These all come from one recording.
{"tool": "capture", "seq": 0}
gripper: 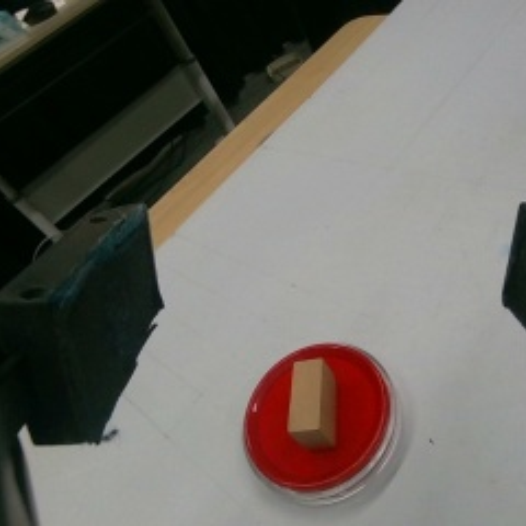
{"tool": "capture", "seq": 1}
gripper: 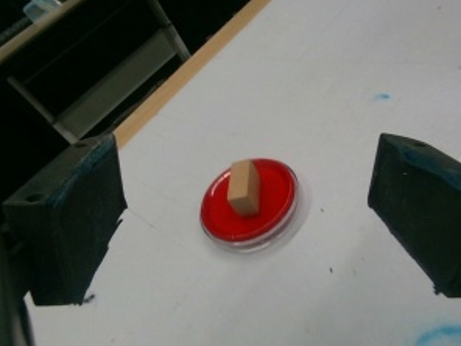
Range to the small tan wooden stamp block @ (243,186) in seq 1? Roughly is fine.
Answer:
about 23 cm
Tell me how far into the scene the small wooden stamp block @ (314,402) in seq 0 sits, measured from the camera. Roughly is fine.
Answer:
about 21 cm
